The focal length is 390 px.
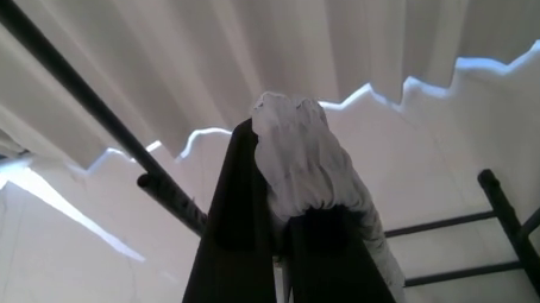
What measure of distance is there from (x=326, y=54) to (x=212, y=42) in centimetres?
35.6

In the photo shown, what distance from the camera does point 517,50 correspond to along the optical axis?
1.320 m

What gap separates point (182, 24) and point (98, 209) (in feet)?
2.649

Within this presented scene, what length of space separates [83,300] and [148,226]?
32.0cm

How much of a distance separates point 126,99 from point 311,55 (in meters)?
0.604

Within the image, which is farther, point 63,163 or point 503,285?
point 63,163

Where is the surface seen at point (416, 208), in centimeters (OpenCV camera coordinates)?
(43.7, 17.1, 121.0)

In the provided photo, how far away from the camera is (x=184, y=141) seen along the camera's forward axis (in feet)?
4.815

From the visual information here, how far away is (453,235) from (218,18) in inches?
35.37

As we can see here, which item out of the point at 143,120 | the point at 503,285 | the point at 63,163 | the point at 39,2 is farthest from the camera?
the point at 63,163

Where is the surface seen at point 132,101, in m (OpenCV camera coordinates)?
(-0.449, -0.163, 1.220)

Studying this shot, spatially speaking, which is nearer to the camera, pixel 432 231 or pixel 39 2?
pixel 39 2

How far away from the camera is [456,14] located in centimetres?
111.5

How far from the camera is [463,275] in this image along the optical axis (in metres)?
1.091

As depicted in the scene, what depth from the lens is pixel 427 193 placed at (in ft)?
4.022

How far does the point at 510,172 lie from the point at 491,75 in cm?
36.3

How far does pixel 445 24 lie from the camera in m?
1.153

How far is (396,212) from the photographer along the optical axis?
1216 mm

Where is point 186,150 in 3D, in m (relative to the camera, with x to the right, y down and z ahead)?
(-0.326, -0.004, 1.476)

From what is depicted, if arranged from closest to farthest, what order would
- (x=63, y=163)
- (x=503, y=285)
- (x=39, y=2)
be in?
(x=39, y=2) → (x=503, y=285) → (x=63, y=163)

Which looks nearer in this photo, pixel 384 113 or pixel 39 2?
pixel 39 2

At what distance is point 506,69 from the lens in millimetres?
1367

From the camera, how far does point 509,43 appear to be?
1.291 metres
